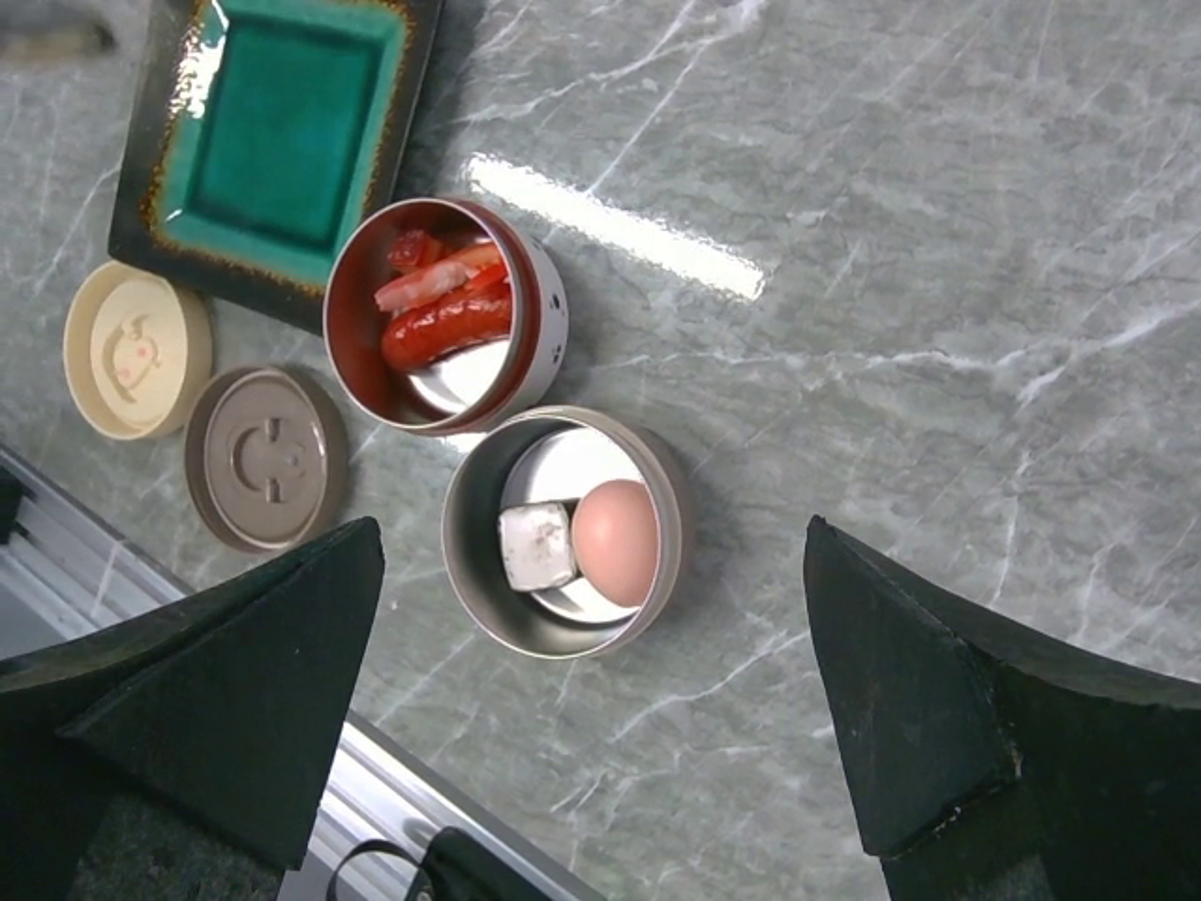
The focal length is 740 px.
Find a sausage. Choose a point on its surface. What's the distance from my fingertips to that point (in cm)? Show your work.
Where the fingertips would meet: pixel (588, 538), depth ≈ 14.9 cm
Sausage: pixel (460, 320), depth ≈ 36.5 cm
Ahead = object depth - fingertip depth = 36.5 - 14.9 = 21.6 cm
Right of the fingertips ≈ -7.1 cm
Down from the fingertips ≈ -8.1 cm
Distance = √(ahead² + right² + down²) = √(21.6² + (-7.1)² + (-8.1)²) = 24.1 cm
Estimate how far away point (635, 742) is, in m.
0.376
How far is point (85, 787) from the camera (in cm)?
6.8
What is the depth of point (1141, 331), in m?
0.293
